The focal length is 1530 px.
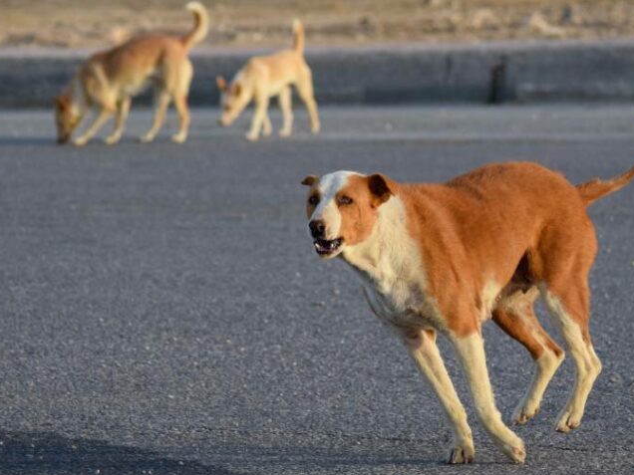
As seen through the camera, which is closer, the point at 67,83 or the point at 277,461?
the point at 277,461

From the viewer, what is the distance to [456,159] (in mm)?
12867

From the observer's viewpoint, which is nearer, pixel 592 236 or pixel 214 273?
pixel 592 236

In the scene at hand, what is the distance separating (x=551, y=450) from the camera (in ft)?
18.4

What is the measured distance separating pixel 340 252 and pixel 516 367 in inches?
78.6

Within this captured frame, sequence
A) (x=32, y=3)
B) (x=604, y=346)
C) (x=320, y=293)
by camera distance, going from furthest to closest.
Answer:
(x=32, y=3), (x=320, y=293), (x=604, y=346)

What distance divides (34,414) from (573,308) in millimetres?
2194

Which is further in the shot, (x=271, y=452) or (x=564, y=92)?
(x=564, y=92)

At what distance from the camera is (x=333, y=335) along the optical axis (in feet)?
24.7

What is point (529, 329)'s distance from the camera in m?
5.94

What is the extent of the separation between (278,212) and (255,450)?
5.42 m

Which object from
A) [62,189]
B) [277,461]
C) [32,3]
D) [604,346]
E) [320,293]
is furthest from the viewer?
[32,3]

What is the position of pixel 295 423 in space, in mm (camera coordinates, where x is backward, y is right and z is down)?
(-5987, -84, 728)

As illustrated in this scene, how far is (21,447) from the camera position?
18.8ft

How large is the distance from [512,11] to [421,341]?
24.7 metres

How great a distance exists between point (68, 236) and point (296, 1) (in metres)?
27.2

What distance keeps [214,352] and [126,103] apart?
980 cm

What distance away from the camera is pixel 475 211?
567cm

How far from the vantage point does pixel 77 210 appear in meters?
11.4

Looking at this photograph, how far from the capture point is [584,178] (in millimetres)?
11706

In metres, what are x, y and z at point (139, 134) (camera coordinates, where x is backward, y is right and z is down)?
(-16.64, -1.93, -1.11)

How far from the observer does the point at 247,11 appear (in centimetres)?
3399

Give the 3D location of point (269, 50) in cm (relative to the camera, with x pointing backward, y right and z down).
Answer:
(-2048, -63, -250)
